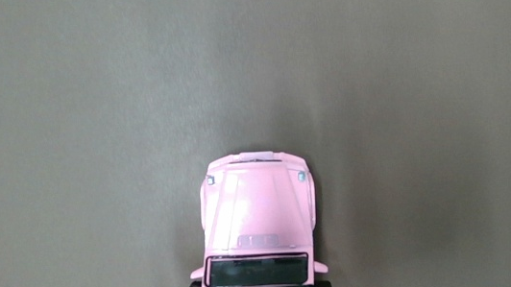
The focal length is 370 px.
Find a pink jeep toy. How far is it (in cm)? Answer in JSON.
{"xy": [257, 194], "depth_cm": 15.6}
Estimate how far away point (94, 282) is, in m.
0.181
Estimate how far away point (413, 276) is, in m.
0.185
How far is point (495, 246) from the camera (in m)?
0.186
